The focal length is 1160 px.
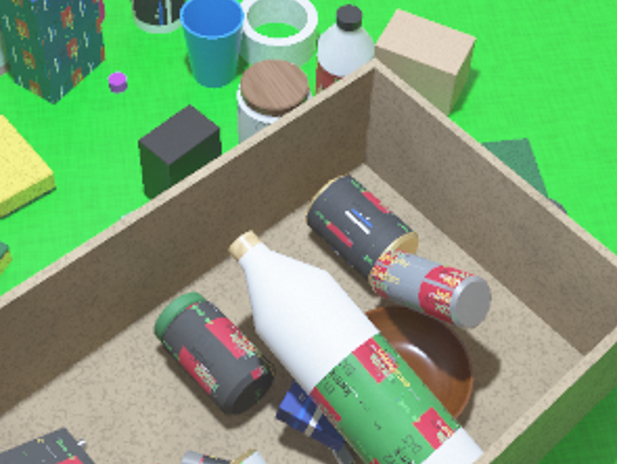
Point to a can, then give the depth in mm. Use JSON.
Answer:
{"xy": [358, 224], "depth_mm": 1238}

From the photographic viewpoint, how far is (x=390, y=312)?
123.0cm

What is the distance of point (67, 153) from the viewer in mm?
1371

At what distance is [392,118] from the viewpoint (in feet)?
4.16

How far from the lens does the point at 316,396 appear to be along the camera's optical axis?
1080 millimetres

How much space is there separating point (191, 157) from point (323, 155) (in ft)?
0.47

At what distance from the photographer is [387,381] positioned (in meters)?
1.06

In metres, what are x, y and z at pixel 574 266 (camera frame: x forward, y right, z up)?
(1.156, 0.267, -0.036)

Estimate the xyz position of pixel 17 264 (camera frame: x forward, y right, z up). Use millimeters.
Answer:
(1283, -309, -33)

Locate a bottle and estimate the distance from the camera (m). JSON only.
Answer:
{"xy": [354, 377], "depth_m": 1.059}

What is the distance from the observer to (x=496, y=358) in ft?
4.04

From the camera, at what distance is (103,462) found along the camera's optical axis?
115.5 cm

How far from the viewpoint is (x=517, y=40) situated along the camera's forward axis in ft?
4.94
